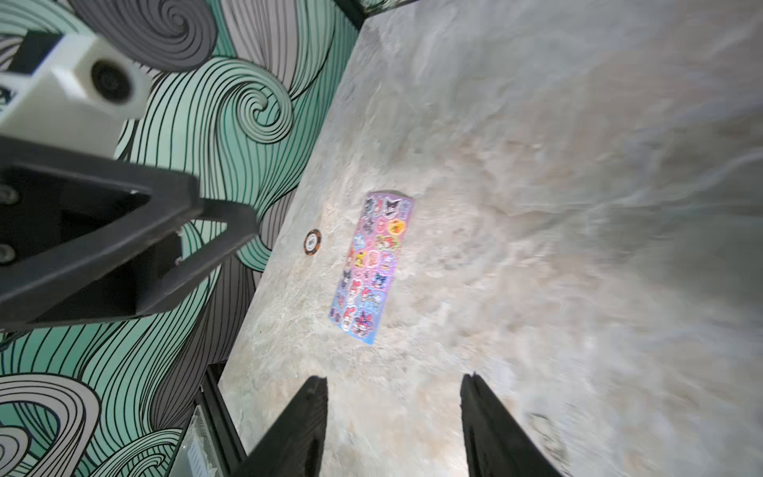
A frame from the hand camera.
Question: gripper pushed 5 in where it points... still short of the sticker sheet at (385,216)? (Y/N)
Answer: Y

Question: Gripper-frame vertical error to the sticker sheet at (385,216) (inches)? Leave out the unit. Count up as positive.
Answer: -1.6

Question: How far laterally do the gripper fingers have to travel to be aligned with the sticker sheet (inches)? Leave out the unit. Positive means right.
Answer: -0.2

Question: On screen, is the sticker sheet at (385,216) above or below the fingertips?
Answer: above

